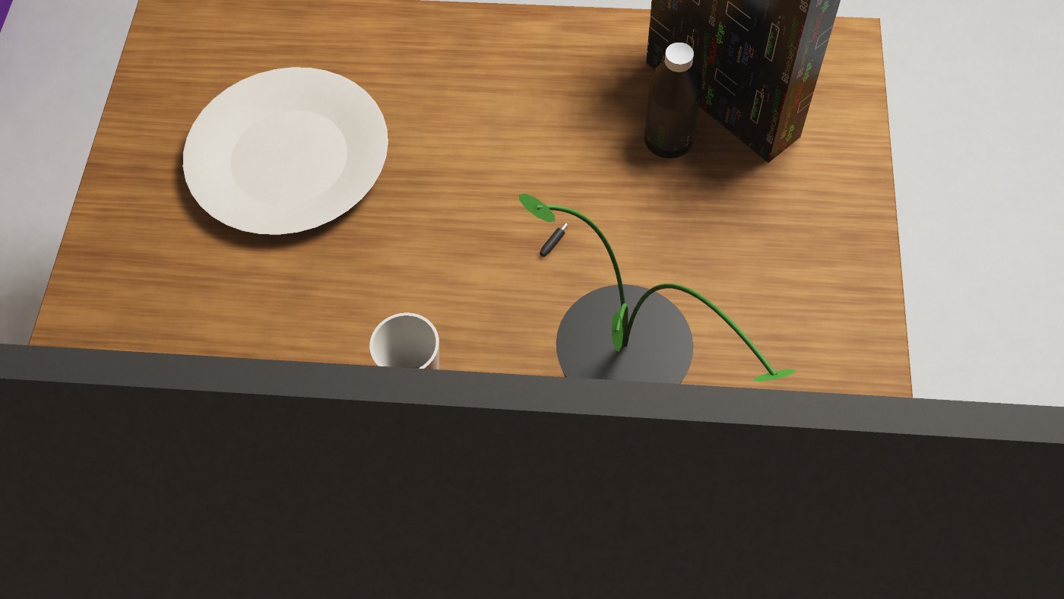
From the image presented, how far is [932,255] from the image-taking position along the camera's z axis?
2.007 metres

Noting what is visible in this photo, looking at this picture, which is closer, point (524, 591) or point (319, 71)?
point (524, 591)

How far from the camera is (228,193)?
1.333m

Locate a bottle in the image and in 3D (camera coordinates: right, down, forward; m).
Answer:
[672,103], at (0.155, -0.215, 1.261)

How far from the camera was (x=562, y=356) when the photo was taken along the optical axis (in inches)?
43.28

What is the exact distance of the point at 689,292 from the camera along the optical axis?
87.2 centimetres

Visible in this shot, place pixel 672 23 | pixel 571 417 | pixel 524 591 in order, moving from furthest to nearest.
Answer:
1. pixel 672 23
2. pixel 524 591
3. pixel 571 417

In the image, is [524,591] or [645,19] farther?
[645,19]

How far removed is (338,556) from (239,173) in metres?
0.633

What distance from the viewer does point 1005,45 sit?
2226mm

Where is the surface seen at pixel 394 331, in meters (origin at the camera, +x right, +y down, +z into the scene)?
(-0.139, 0.033, 1.162)

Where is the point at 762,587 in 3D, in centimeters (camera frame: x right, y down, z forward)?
(16.9, 21.0, 84.1)

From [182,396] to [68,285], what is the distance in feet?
2.513

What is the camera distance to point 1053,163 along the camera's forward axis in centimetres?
209.2

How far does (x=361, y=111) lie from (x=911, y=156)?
3.806 feet

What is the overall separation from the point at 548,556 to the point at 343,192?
2.093 ft

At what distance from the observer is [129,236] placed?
131.9cm

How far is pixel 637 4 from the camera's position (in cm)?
230.3
